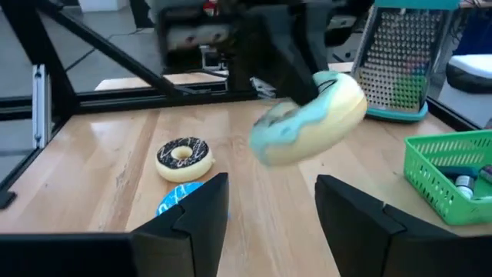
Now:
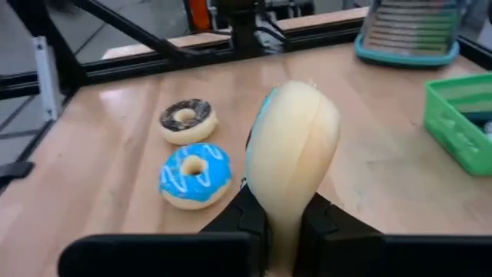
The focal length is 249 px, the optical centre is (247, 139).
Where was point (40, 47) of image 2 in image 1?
[38, 74]
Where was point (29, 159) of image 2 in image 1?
[11, 189]
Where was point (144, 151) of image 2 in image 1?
[138, 187]
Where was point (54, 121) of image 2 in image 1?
[41, 149]
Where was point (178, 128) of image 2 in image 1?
[176, 166]
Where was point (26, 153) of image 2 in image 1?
[7, 182]
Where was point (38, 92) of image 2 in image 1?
[28, 118]
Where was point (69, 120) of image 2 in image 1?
[57, 149]
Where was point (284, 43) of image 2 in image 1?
[276, 89]
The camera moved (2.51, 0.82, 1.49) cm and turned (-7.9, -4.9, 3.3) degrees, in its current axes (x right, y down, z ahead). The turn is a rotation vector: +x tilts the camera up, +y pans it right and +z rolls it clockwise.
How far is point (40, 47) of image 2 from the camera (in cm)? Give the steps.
In image 1: (38, 74)
Lens distortion: small
Without the rotation = (38, 74) rotated by (7.9, 4.9, -3.3) degrees = (60, 53)
Disparity in x = 60 - 40 = 20 px
Pixels from centre = 60 - 247 = -187 px
Depth = (focal length × move right - pixels from centre × move ahead) / disparity = (249 × 2.51 - (-187) × 1.49) / 20 = (624.99 - (-278.63)) / 20 = 903.62 / 20 = 45.2 cm
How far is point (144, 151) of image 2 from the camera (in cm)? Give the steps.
In image 1: (138, 187)
Lens distortion: small
Without the rotation = (138, 187) rotated by (7.9, 4.9, -3.3) degrees = (166, 156)
Disparity in x = 166 - 144 = 22 px
Pixels from centre = 166 - 247 = -81 px
Depth = (focal length × move right - pixels from centre × move ahead) / disparity = (249 × 2.51 - (-81) × 1.49) / 22 = (624.99 - (-120.69)) / 22 = 745.68 / 22 = 33.9 cm
